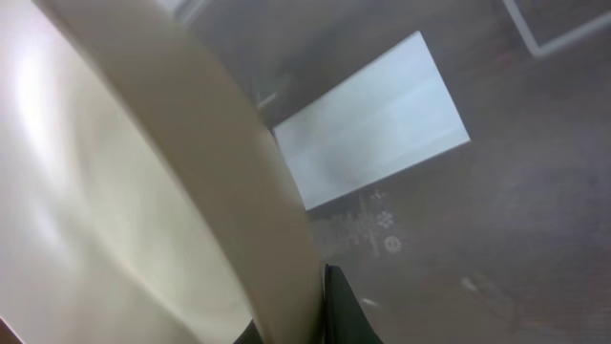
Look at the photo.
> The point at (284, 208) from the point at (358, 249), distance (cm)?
13.7 cm
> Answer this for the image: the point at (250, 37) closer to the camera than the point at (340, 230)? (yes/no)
no
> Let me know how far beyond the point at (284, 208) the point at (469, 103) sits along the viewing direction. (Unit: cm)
8.6 cm
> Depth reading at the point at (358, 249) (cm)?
20.2 cm
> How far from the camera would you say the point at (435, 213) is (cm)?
17.4 cm
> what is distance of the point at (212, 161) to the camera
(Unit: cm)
6.3 cm
